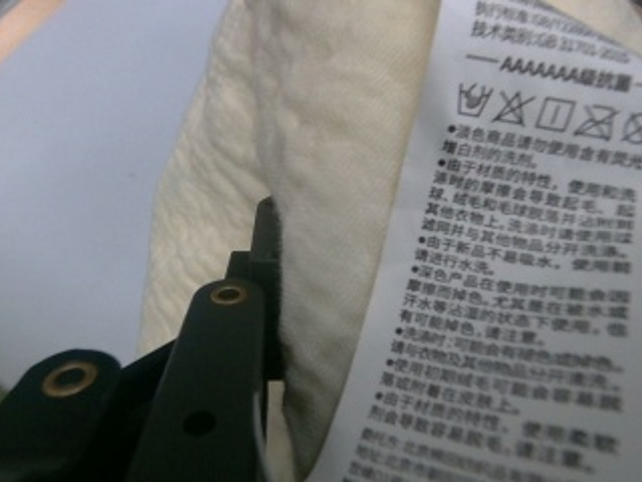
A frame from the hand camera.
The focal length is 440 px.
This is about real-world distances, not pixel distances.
Length of the straight line joining the point at (177, 103) and the point at (578, 149)? No need to be exact.
Answer:
28 centimeters or so.
In the actual world, the point at (69, 454) is how far from the point at (584, 49)? No need to be exact.
Answer:
About 10 centimeters apart.
Estimate the camera's range to the point at (578, 149). No need to be exact.
Answer:
Maybe 8 centimeters.
Measured from the camera, is the point at (177, 103) farther than the point at (620, 314)? Reply YES or NO.
Answer:
YES.
At what distance from the camera does the point at (69, 454) appear? No need to be exact.
Answer:
5 centimeters or so.
Can you tell how far the point at (161, 95) is from the camera? No need to be exact.
Answer:
Its depth is about 31 centimeters.
